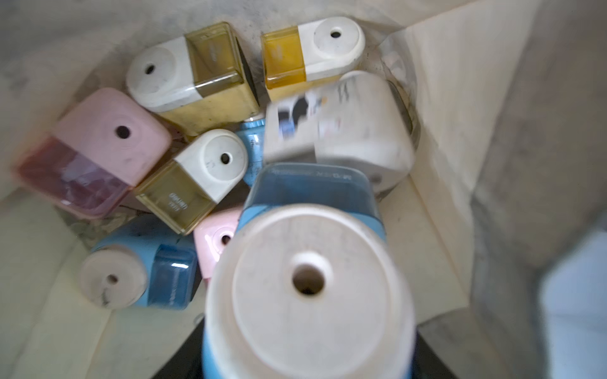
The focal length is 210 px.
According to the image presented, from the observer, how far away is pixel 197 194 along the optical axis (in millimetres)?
170

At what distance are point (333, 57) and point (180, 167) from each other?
5.52 inches

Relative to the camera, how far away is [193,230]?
0.176 meters

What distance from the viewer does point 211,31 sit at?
15.7cm

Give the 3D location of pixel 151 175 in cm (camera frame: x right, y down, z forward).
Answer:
(-10.9, -0.4, 16.0)

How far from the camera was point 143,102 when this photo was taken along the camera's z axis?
0.150 meters

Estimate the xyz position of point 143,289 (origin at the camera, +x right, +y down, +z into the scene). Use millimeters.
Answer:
(-123, 82, 171)

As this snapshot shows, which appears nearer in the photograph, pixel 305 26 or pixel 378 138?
pixel 378 138

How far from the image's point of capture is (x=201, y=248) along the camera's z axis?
0.570 ft

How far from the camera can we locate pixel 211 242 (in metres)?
0.172

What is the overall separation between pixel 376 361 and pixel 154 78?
0.617ft

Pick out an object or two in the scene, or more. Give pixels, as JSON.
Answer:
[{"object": "blue sharpener", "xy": [309, 279]}]

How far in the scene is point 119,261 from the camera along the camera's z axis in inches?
6.42

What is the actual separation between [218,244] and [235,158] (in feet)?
0.222

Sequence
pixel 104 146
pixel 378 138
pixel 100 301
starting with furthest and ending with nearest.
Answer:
pixel 100 301, pixel 104 146, pixel 378 138

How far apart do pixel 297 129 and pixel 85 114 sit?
0.452 ft

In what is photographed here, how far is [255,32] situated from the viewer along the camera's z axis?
0.170 m
